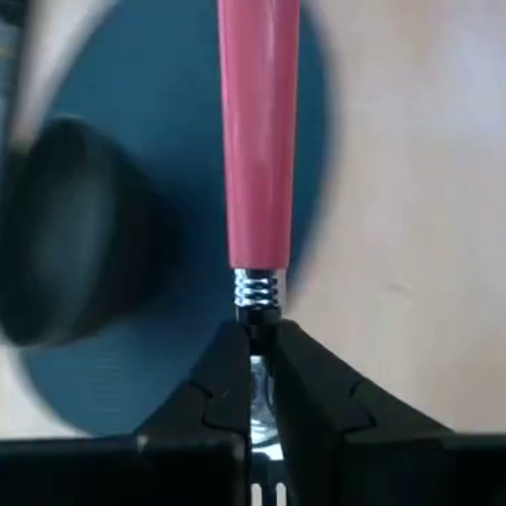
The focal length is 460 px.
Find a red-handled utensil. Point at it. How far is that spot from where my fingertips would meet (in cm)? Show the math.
Where the fingertips would meet: pixel (255, 337), depth ~ 11.0 cm
Red-handled utensil: pixel (259, 127), depth ~ 9.6 cm
Forward = object depth - fingertip depth = 9.6 - 11.0 = -1.4 cm
Right of the fingertips ~ 0.0 cm
Down from the fingertips ~ -4.7 cm
Total distance = sqrt(forward**2 + right**2 + down**2) = sqrt((-1.4)**2 + 0.0**2 + (-4.7)**2) = 4.9 cm
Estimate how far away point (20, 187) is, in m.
0.319
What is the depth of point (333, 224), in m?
0.223
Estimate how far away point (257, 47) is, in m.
0.092
